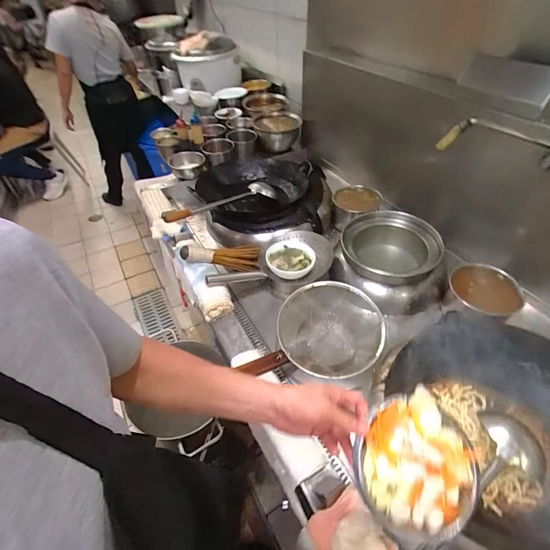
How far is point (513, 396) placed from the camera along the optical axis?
720 millimetres

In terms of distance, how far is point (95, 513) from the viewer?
253mm

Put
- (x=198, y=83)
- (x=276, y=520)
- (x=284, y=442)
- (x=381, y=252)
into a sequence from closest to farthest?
(x=284, y=442) → (x=381, y=252) → (x=276, y=520) → (x=198, y=83)

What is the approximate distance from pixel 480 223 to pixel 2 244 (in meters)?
1.518

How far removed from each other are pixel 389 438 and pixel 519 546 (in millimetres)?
338

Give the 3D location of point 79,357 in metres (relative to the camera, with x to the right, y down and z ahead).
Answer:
(-0.161, 0.068, 0.265)

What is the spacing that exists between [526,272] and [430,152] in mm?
585

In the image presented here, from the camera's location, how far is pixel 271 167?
4.700 ft

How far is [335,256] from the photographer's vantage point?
3.829 ft

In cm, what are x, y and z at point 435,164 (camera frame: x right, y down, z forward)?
(67.6, -46.5, 135.8)

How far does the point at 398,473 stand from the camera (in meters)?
0.442

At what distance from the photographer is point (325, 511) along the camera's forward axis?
60.7cm

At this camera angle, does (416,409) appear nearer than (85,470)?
No

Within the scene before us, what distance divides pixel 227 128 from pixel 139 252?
3.778 ft

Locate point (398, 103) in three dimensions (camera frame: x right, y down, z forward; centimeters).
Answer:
(45.3, -62.9, 118.5)

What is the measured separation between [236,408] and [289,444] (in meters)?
0.274

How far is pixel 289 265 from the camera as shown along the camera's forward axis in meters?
1.100

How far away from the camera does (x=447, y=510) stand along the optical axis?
1.415 feet

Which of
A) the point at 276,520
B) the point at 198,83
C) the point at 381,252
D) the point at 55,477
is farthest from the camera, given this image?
the point at 198,83

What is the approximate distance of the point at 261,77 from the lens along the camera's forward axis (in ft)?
6.659

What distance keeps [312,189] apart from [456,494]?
1.050m

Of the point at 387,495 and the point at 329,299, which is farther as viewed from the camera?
the point at 329,299

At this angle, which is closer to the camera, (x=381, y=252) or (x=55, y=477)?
(x=55, y=477)
